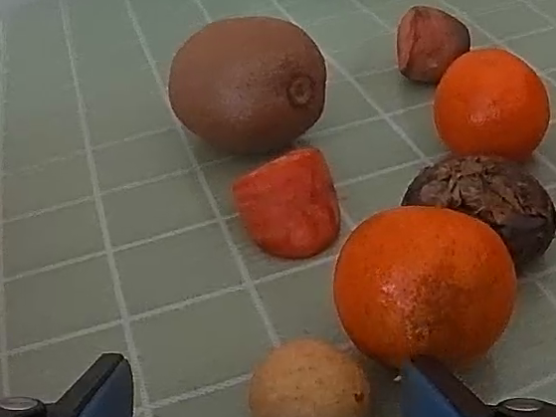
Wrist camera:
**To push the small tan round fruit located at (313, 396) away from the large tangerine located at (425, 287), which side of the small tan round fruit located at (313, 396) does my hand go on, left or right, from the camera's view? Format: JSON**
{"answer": "right"}

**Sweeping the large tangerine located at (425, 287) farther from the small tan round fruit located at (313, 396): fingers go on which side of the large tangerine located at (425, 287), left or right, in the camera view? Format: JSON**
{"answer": "left"}

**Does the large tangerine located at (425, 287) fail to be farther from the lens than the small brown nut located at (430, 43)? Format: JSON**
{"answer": "yes"}

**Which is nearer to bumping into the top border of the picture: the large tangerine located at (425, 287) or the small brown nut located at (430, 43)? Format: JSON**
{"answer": "the small brown nut"}

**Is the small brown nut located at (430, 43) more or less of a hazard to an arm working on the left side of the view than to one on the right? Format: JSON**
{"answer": "less"}

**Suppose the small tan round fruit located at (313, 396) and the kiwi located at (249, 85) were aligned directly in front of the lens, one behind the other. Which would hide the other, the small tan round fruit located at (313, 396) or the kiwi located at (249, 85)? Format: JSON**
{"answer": "the small tan round fruit"}

